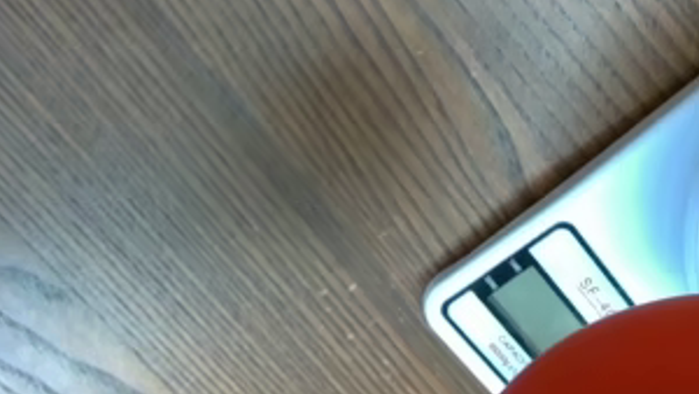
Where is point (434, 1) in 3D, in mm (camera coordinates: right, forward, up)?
(29, 252, 64)

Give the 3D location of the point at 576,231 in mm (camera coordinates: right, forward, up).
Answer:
(77, 247, -12)

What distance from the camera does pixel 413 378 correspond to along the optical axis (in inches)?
11.30

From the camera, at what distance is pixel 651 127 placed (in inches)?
9.41

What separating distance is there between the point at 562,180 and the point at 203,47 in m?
0.129

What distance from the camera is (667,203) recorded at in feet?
0.791

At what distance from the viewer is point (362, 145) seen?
26.5cm

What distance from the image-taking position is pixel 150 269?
0.279m

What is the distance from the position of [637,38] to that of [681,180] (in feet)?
0.170

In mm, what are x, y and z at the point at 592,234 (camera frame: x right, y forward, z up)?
(82, 247, -12)

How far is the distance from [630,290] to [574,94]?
0.071 metres

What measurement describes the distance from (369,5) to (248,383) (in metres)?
0.144

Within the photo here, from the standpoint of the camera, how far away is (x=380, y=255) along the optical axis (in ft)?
0.902

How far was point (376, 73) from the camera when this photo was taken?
25.8cm

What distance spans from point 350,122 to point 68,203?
9.9cm

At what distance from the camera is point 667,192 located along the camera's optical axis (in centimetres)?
24.0

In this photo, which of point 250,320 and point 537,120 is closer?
point 537,120

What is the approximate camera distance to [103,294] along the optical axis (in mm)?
282

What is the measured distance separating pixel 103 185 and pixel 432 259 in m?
0.115
